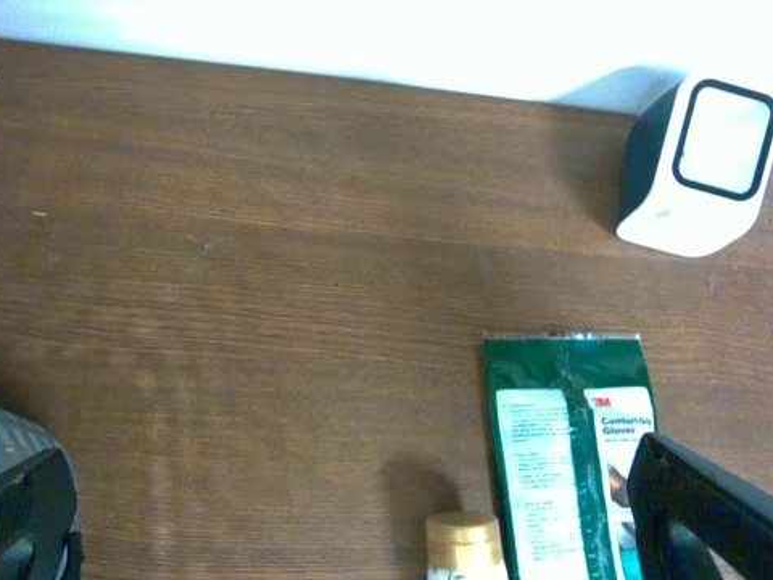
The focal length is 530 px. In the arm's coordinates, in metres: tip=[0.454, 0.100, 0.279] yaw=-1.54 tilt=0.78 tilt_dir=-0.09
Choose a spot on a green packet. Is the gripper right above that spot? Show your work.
Green packet: at (572, 405)
Where the gripper would land: (287, 464)
Gap right in the picture ≈ 0.213 m
Gap up in the picture ≈ 0.044 m
Picture right, in the arm's axes = (cos(yaw), sin(yaw)) = (cos(-1.54), sin(-1.54)) = (0.031, -1.000)
Picture up, in the arm's axes = (-sin(yaw), cos(yaw)) = (1.000, 0.031)
Move = gap right * picture right + gap up * picture up = 0.213 * (0.031, -1.000) + 0.044 * (1.000, 0.031) = (0.051, -0.212) m
Target = tip + move = (0.454, 0.100) + (0.051, -0.212) = (0.505, -0.112) m
Distance to move = sqrt(0.051^2 + (-0.212)^2) = 0.218 m
Lined up (within 0.02 m)? 0.218 >= 0.02, so no
